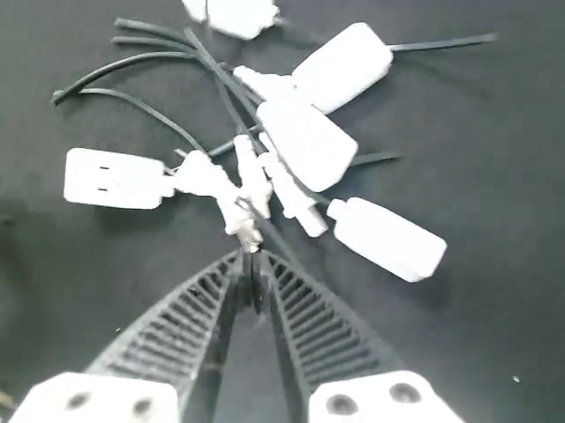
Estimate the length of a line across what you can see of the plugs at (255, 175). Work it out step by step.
Real size: about 1.4 cm
Opposite edges: (241, 178), (265, 174)
Size in pixels = sqrt((265 - 241)^2 + (178 - 174)^2) = 24 px
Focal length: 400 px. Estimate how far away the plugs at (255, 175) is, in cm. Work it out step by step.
Depth = focal length * real size / size in pixels = 400 * 1.4 / 24 = 23.3 cm
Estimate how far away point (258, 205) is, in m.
0.221
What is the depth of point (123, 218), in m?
0.240
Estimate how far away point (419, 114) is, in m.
0.232
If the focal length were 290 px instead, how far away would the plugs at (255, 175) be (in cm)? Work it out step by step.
Depth = focal length * real size / size in pixels = 290 * 1.4 / 24 = 16.9 cm
